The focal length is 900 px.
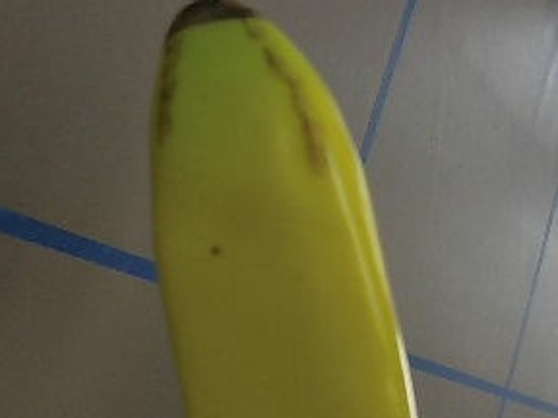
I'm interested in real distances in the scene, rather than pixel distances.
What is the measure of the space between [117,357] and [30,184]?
111 millimetres

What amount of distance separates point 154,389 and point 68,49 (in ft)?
0.633

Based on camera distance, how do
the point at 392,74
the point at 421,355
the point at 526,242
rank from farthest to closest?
the point at 526,242, the point at 421,355, the point at 392,74

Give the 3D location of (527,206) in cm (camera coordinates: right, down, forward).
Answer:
(24.7, -0.3, 88.8)

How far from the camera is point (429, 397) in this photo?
2.559ft

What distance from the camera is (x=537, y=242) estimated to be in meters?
0.925

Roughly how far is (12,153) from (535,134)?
61.0 centimetres

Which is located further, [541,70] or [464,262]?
[541,70]

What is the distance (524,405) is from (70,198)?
69.8 cm

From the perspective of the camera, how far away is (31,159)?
1.300 feet

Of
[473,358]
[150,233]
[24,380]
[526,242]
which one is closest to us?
[24,380]

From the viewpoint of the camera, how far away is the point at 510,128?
81.8 centimetres

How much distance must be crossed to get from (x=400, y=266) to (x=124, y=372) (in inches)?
11.21

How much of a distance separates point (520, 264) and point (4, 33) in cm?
65.0

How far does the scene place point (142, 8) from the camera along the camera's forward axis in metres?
0.429

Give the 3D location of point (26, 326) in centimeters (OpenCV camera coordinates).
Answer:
(-11.3, 5.2, 41.2)

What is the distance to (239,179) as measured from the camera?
0.183 m

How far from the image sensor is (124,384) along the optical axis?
472mm

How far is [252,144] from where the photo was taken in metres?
0.184

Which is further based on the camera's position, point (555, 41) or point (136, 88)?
point (555, 41)

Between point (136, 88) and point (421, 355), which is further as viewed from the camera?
point (421, 355)

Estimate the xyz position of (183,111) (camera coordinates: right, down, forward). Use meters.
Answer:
(-0.020, -0.021, 0.192)

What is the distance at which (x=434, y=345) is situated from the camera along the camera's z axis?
769 millimetres
